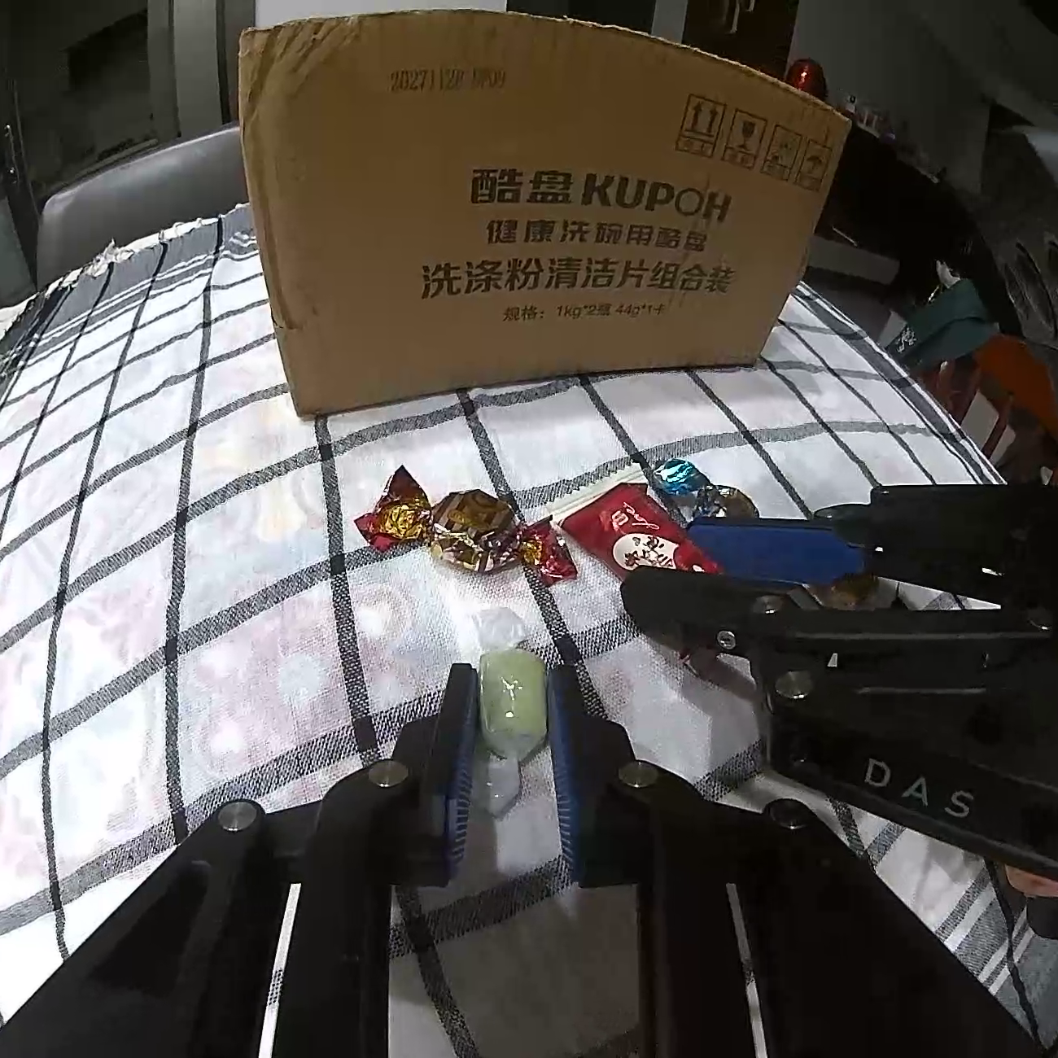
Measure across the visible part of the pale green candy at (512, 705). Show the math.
Actual size ≈ 2.8 cm
Endpoints: (511, 649), (514, 758)
Size in pixels = √((514 − 511)² + (758 − 649)²) = 109 px
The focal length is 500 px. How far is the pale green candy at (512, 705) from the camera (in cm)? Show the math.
Depth = focal length × actual size / size in pixels = 500 × 2.8 / 109 = 12.8 cm
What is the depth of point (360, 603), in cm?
14.1
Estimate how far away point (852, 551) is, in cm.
11.1
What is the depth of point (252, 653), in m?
0.128
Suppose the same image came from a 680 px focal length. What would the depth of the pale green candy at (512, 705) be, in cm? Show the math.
Depth = focal length × actual size / size in pixels = 680 × 2.8 / 109 = 17.5 cm
